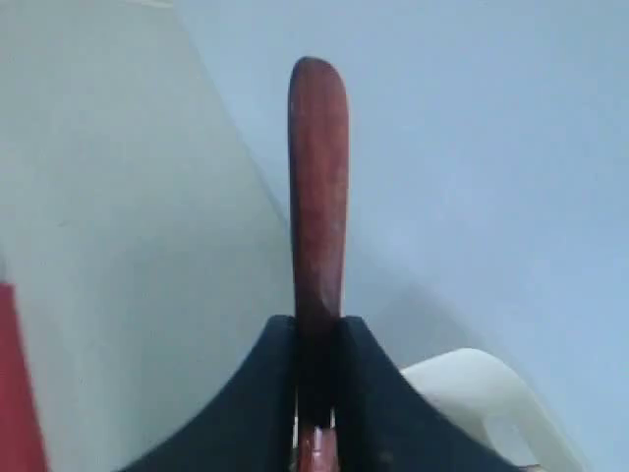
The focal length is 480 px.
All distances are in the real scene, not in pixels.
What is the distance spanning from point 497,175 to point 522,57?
0.270ft

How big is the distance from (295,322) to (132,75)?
51.7cm

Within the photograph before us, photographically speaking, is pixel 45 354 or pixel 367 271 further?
pixel 367 271

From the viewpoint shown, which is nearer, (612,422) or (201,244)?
(612,422)

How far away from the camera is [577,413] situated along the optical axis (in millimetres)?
340

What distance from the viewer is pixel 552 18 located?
31.9cm

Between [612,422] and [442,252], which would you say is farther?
[442,252]

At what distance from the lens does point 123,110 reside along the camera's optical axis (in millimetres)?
512

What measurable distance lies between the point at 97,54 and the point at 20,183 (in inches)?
7.98

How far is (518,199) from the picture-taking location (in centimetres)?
34.9

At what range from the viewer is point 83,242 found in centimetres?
40.4

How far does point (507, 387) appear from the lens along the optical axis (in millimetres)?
357

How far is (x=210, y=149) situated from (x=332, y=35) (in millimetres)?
187

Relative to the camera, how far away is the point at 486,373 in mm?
360

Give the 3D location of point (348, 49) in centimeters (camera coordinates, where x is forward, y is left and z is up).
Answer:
(44.2, -3.3, 15.2)

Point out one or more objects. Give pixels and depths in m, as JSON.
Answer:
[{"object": "spoon handle", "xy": [316, 177], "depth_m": 0.091}]

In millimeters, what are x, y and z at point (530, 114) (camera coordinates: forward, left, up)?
(336, -150, 70)

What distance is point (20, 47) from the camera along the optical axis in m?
0.491
